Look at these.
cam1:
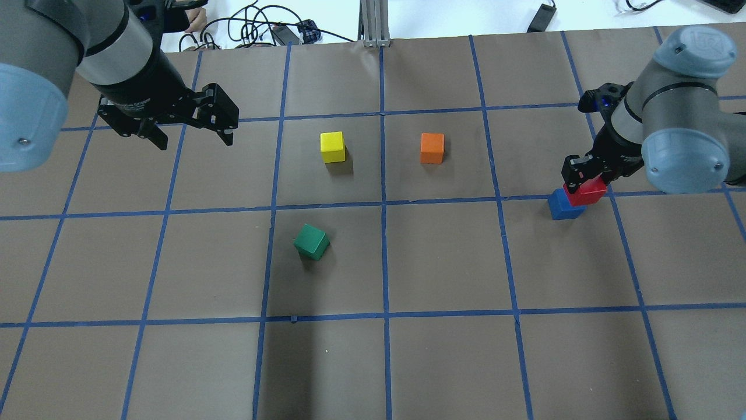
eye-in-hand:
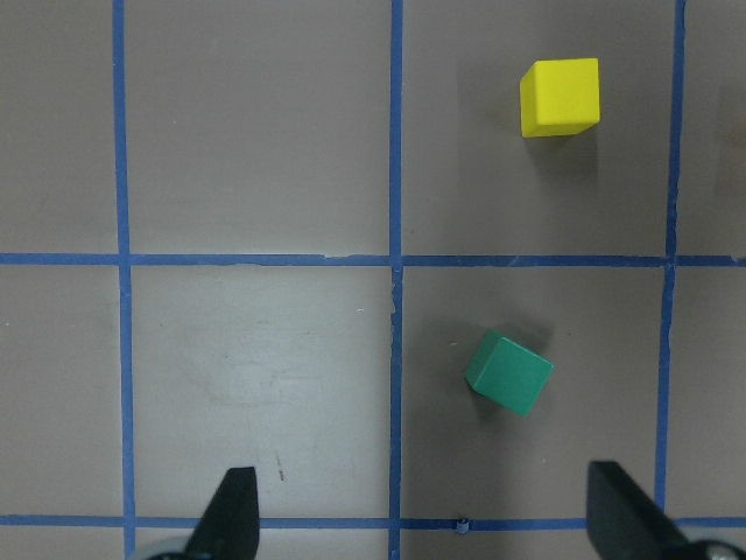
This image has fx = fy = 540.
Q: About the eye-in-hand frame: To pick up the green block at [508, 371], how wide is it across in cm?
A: 6.4
